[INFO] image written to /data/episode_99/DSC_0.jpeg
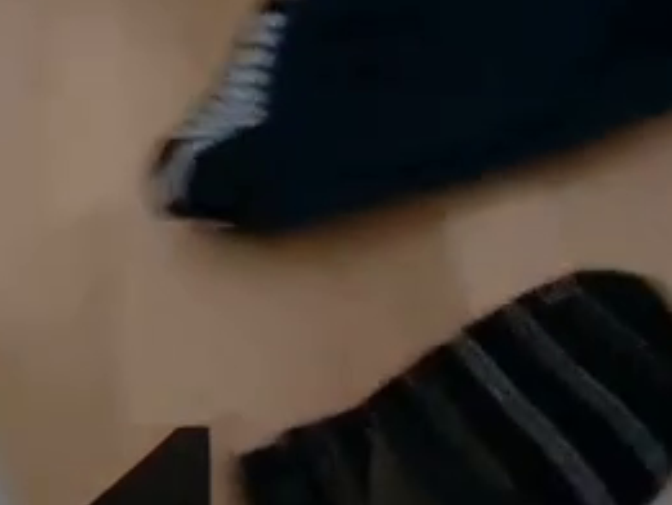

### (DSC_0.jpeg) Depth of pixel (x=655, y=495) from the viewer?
0.249 m

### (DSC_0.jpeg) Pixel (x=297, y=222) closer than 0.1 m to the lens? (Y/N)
N

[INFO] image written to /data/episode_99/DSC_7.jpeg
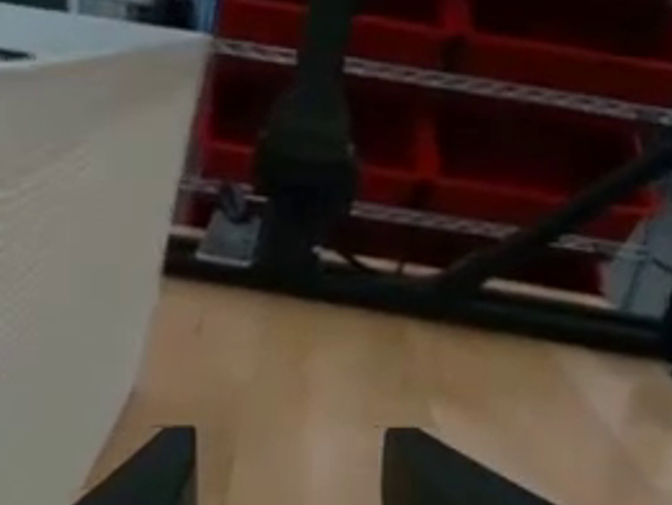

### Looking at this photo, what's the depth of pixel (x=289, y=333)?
0.682 m

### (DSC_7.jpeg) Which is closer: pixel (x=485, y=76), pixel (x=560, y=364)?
pixel (x=560, y=364)

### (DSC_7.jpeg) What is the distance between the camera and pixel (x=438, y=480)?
0.088 m

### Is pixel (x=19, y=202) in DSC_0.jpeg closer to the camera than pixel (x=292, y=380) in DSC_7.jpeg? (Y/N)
Y

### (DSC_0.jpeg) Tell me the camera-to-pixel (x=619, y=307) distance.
0.281 m

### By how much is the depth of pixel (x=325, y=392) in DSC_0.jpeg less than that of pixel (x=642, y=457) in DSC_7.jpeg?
0.300 m

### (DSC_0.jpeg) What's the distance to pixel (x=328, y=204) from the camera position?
0.298 m

